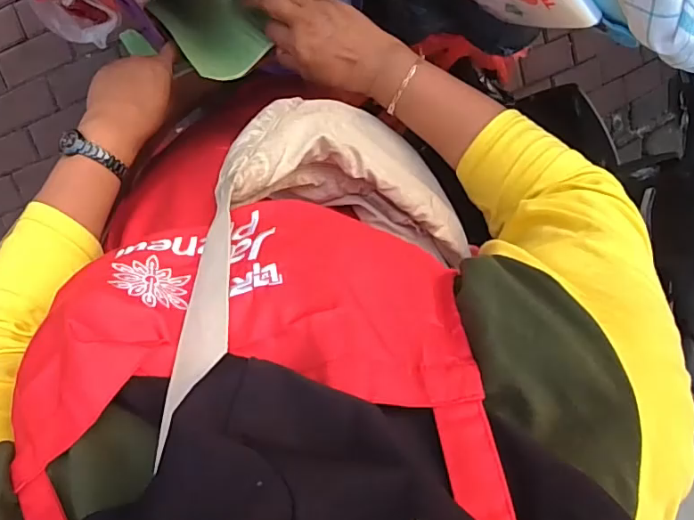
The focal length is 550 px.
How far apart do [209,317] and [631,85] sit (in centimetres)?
174.6

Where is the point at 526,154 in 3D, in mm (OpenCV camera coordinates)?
(151, -79, 428)

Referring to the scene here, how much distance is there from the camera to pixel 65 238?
39.0 cm

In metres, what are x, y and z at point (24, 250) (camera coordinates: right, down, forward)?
(-0.252, 0.001, 0.380)

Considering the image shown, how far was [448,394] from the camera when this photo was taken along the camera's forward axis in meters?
0.222

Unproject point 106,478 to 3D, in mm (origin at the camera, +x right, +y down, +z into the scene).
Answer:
(-97, 100, 208)

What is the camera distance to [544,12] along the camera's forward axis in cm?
44.3

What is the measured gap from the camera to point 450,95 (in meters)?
0.458

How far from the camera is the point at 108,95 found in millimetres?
442

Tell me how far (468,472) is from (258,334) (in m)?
0.124

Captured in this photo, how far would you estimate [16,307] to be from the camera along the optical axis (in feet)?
1.168

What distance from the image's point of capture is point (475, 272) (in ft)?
0.902

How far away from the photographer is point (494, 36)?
692 mm

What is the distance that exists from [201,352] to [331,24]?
31.6 cm

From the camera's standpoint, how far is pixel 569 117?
0.997 metres
